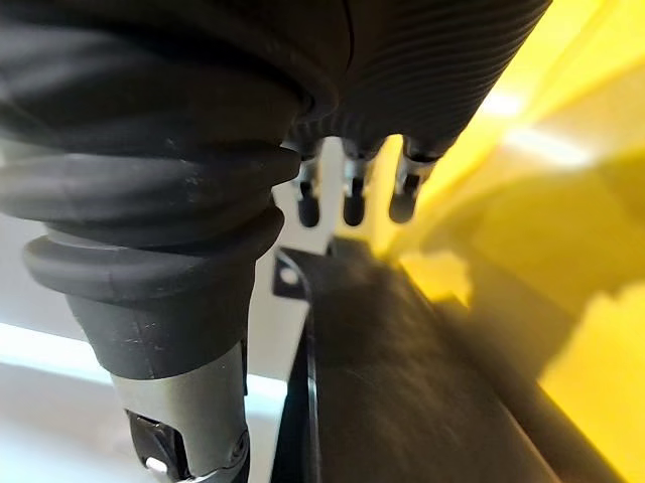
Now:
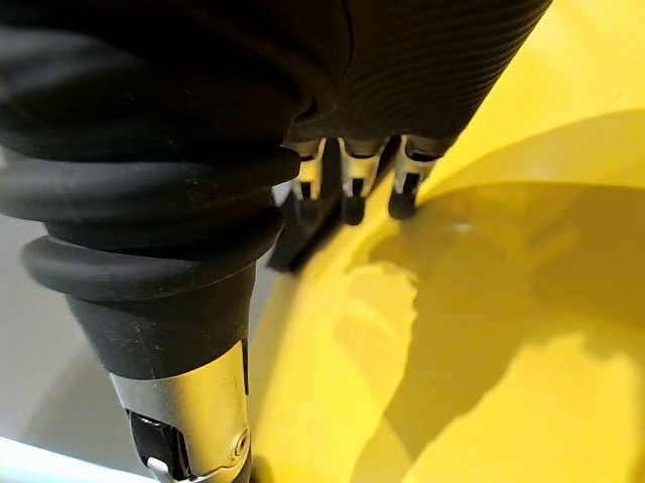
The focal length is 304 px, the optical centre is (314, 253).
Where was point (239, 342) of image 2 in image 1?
on the gripper
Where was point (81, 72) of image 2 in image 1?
on the gripper
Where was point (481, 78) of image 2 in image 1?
on the gripper
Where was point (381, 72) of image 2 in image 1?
on the gripper
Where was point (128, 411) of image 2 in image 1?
on the gripper
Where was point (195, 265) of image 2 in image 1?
on the gripper
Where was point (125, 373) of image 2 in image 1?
on the gripper
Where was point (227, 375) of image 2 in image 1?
on the gripper
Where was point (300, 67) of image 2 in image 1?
on the gripper
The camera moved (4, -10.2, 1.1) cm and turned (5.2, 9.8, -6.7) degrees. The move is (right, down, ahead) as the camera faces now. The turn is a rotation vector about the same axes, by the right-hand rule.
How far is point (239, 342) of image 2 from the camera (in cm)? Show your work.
In image 1: it moves with the camera, so can't triangulate
Estimated depth ≈ 7.9 cm
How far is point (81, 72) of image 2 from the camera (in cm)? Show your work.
In image 1: it moves with the camera, so can't triangulate
Estimated depth ≈ 4.1 cm
